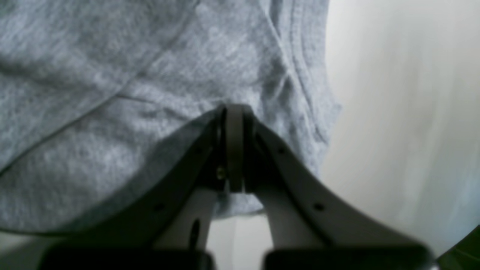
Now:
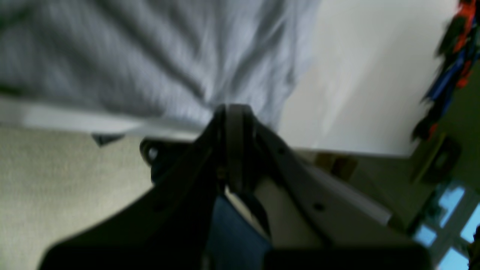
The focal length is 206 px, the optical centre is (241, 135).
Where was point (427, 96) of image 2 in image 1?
out of view
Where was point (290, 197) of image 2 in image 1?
on the gripper
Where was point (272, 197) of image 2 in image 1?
on the gripper
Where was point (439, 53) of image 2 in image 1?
out of view
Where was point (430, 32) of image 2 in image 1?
out of view
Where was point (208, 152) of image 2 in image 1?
on the gripper
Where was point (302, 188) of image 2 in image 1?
on the gripper
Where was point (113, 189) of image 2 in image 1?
out of view
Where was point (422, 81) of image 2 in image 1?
out of view
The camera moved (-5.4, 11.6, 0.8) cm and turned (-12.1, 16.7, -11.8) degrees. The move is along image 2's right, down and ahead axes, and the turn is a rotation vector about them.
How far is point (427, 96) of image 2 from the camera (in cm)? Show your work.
Same point in image 1: out of view, so can't triangulate
Depth by eye ≈ 43.5 cm
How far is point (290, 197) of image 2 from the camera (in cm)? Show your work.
Same point in image 1: it moves with the camera, so can't triangulate
Depth by eye ≈ 6.4 cm
